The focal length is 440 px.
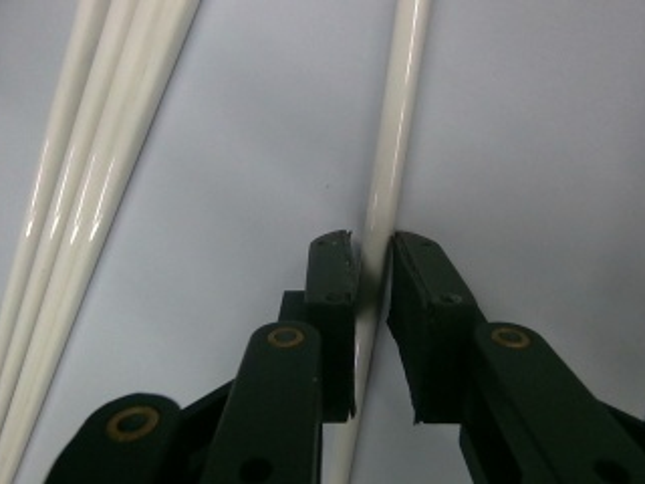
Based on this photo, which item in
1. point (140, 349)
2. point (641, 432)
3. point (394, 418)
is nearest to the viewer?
point (641, 432)

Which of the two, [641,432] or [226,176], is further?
[226,176]

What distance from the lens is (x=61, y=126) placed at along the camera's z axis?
128mm

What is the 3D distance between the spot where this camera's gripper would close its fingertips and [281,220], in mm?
26

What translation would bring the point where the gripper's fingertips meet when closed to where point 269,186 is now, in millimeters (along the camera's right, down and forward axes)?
(-26, -21, 2)

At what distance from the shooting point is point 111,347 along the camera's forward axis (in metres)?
0.142

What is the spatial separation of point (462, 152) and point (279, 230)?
5.0cm

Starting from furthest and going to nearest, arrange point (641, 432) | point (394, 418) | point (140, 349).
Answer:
point (140, 349), point (394, 418), point (641, 432)

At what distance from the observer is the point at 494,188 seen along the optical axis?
0.319ft

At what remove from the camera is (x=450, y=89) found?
0.317 ft

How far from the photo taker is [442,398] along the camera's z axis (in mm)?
73

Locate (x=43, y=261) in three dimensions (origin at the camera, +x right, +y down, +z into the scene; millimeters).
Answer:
(-88, 6, 140)

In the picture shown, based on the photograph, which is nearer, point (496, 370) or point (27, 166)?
point (496, 370)

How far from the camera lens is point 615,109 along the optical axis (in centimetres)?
8.7

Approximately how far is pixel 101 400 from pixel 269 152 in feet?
0.339

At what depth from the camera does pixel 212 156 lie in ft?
0.388

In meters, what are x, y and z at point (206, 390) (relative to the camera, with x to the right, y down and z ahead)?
(-0.035, 0.044, 0.132)

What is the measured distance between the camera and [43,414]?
0.159m

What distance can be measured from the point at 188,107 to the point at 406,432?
104 mm

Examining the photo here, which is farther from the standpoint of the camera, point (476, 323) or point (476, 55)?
point (476, 55)

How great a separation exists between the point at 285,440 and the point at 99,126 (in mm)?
109

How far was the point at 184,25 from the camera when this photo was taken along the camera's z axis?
0.109 m

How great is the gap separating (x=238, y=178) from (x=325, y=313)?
0.189ft

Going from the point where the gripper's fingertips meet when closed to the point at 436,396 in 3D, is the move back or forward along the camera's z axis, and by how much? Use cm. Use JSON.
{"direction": "back", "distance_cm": 3.9}

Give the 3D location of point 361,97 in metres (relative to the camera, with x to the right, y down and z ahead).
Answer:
(0.009, -0.034, 0.103)

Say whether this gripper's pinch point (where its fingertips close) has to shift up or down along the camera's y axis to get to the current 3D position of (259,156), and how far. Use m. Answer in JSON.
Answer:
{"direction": "up", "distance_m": 0.029}

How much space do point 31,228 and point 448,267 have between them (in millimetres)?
129
